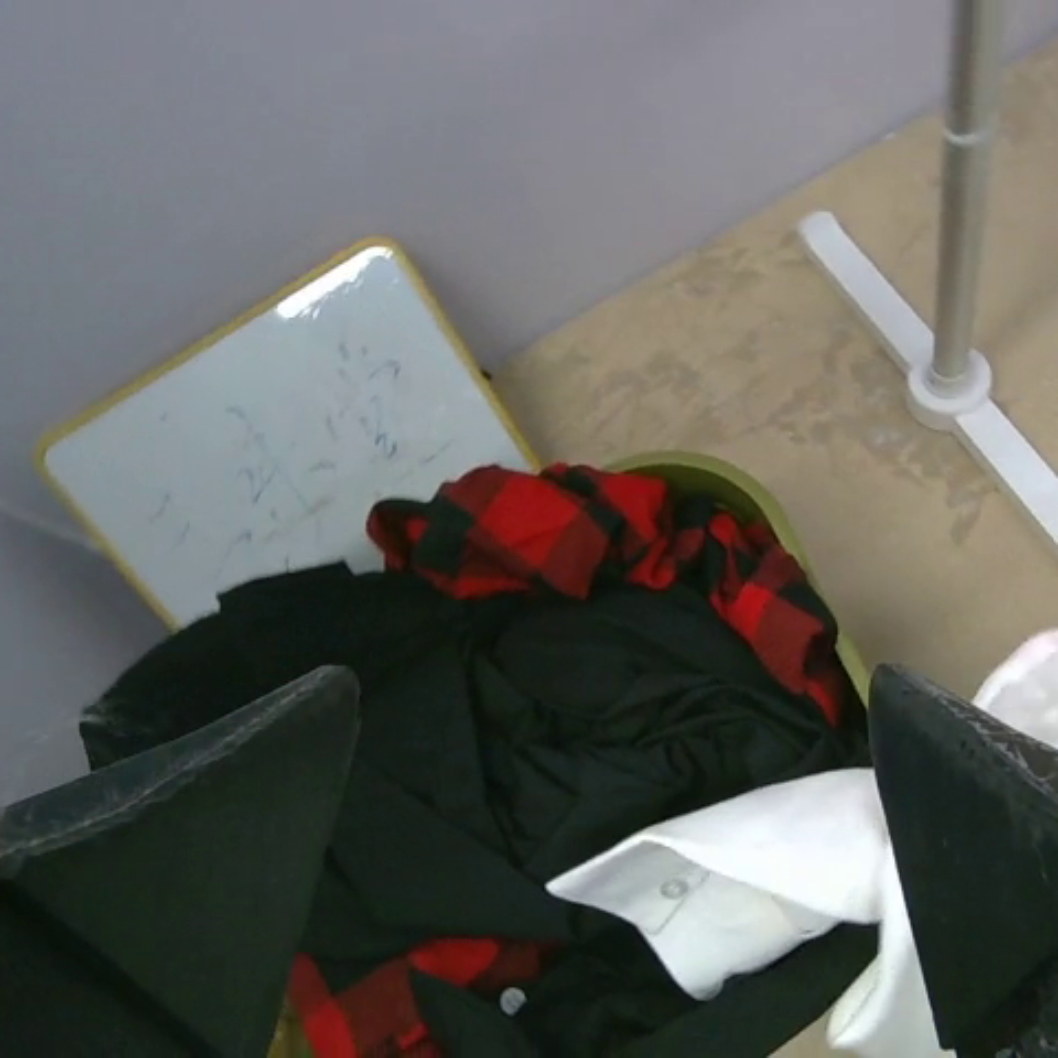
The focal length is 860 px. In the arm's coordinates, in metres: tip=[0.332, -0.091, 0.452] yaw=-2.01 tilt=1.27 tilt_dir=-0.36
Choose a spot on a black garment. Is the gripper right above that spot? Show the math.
Black garment: pixel (538, 728)
Going straight down, the gripper lands at: (810, 855)
Gap right in the picture ~ -0.111 m
Gap up in the picture ~ 0.048 m
Picture right, in the arm's axes = (cos(yaw), sin(yaw)) = (cos(-2.01), sin(-2.01)) = (-0.425, -0.905)
Picture up, in the arm's axes = (-sin(yaw), cos(yaw)) = (0.905, -0.425)
Move = gap right * picture right + gap up * picture up = -0.111 * (-0.425, -0.905) + 0.048 * (0.905, -0.425) = (0.091, 0.080) m
New position = tip + move = (0.332, -0.091) + (0.091, 0.080) = (0.423, -0.011) m
Distance to move = sqrt(0.091**2 + 0.080**2) = 0.121 m
Lined up (within 0.02 m)? 0.121 >= 0.02, so no
